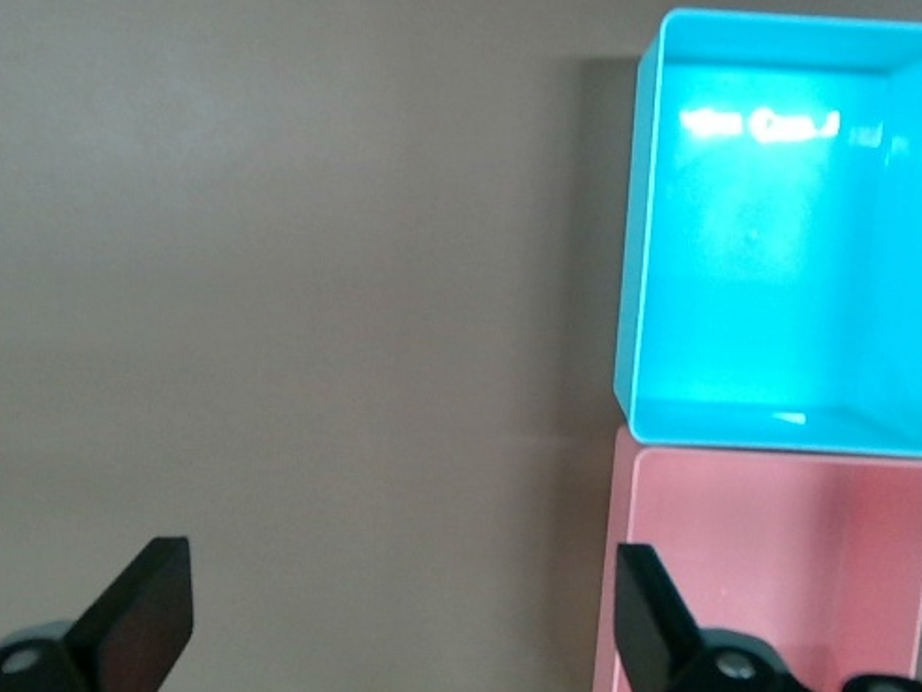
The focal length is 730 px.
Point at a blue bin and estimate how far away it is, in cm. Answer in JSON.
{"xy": [803, 150], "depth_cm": 62.8}
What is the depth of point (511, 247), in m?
0.636
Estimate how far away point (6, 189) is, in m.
0.628
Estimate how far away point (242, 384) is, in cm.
64.7
